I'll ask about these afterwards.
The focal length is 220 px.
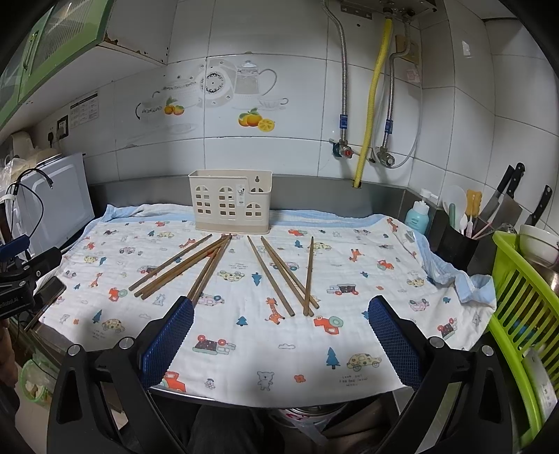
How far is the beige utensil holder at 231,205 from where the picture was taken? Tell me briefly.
Roughly 19.1 inches from the viewpoint.
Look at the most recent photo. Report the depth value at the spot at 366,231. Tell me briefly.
Roughly 22.3 inches from the viewpoint.
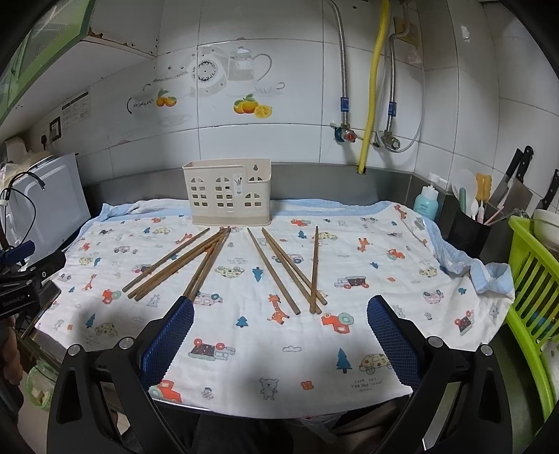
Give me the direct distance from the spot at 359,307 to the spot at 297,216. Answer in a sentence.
It comes to 11.8 inches.
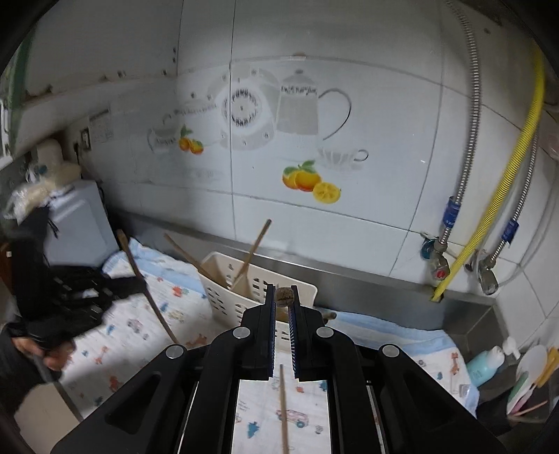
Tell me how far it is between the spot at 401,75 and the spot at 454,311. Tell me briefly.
Roughly 18.6 inches.
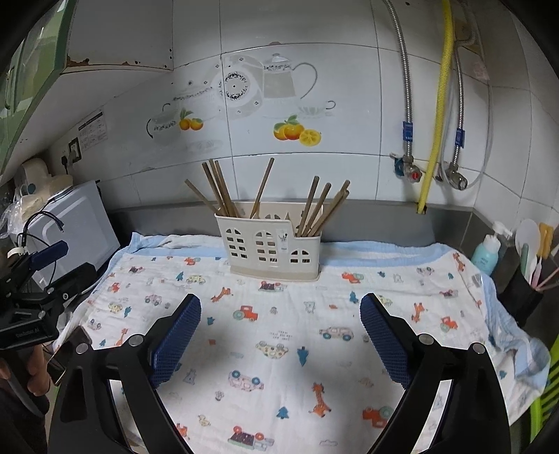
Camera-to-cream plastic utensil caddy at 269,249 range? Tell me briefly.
15.7 inches, roughly.
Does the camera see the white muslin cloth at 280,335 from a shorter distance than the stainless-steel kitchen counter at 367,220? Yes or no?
yes
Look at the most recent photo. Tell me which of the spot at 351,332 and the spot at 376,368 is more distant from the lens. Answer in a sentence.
My answer is the spot at 351,332.
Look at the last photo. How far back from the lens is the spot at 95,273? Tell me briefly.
Maybe 18.1 inches.
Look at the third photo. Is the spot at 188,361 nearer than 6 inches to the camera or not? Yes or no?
yes
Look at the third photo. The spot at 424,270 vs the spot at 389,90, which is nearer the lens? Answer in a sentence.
That would be the spot at 389,90.
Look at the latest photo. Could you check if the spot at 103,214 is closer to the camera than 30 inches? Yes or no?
yes
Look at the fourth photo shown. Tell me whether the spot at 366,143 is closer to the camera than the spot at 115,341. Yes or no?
no
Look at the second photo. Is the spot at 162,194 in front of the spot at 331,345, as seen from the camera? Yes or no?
no
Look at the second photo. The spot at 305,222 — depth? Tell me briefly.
20.1 inches from the camera.
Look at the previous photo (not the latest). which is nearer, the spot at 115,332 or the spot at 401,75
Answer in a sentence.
The spot at 401,75 is closest.
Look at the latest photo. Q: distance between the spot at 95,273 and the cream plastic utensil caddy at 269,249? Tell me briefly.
Roughly 21.3 inches in a straight line.
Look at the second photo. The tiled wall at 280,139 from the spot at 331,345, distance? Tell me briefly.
~19.6 inches
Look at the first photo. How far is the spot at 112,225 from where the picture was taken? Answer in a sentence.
It's about 20.5 inches away.
